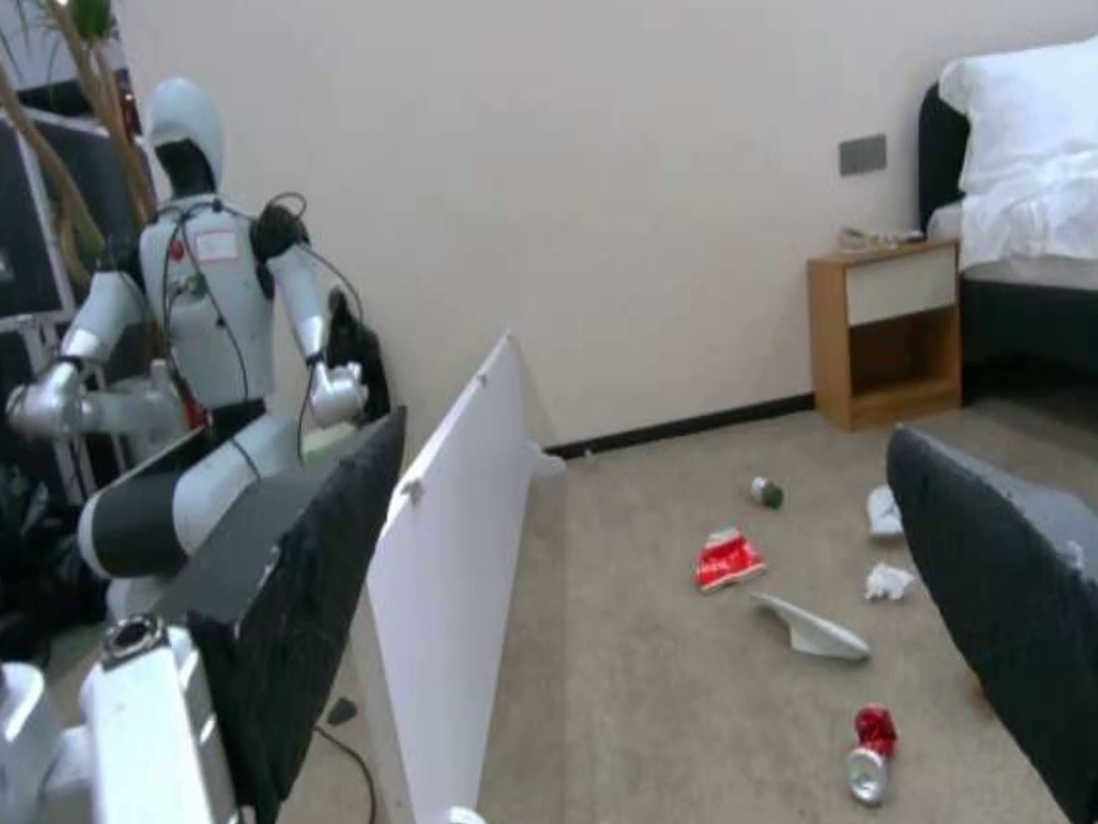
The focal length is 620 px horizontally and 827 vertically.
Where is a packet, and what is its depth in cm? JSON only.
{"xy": [731, 557], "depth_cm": 142.6}
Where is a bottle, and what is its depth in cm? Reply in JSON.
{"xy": [765, 494], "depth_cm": 170.7}
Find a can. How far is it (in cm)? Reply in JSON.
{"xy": [869, 757], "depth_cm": 84.4}
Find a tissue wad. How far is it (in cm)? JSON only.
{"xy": [888, 583], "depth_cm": 124.7}
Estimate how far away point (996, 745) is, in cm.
88.8
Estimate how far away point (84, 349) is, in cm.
138.0
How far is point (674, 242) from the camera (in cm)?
228.1
